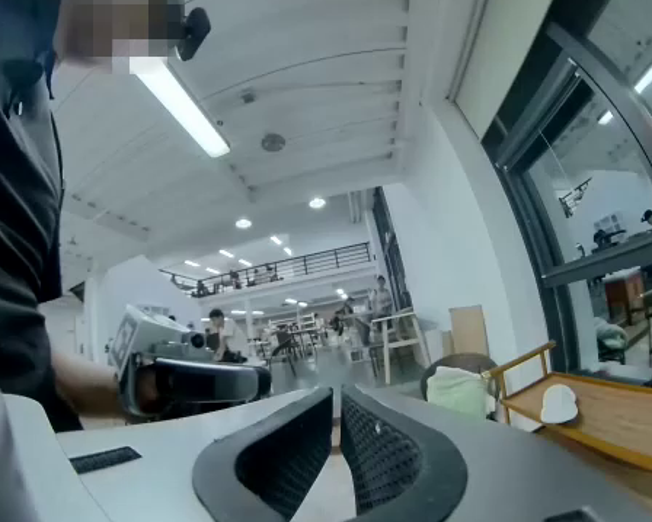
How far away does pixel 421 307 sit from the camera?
221.9 cm

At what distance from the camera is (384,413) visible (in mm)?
74

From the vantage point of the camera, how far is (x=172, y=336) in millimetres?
199

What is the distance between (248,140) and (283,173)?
672mm

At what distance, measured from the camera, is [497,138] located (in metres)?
1.075

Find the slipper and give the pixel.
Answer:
(561, 406)

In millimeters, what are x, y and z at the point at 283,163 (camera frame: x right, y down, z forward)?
(-530, -1207, 2604)

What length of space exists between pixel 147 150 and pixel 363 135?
89.54 inches

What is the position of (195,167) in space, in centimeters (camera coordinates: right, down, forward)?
(-144.0, -105.3, 218.2)

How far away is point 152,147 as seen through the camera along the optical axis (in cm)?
174.2

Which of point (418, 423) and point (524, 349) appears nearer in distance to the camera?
point (418, 423)

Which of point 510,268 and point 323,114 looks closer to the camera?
point 510,268

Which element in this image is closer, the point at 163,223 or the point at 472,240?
the point at 472,240

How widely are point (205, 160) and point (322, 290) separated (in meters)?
2.505

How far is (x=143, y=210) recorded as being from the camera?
255.7cm

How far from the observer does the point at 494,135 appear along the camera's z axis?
3.579ft

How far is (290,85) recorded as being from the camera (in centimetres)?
159.7

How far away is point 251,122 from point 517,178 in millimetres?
2281
